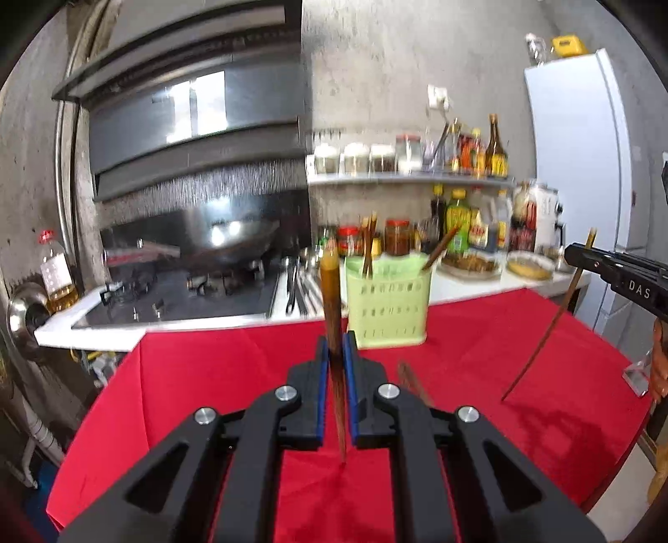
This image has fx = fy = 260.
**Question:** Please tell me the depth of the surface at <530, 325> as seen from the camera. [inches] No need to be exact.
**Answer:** approximately 16in

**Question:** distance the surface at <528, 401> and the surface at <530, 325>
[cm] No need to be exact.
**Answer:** approximately 22cm

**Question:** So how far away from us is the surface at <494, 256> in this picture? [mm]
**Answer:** approximately 854mm

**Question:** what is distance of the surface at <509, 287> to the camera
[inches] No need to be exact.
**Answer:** approximately 23in

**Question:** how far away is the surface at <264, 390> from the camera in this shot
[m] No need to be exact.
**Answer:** approximately 0.34m

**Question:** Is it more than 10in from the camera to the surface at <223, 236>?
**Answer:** yes

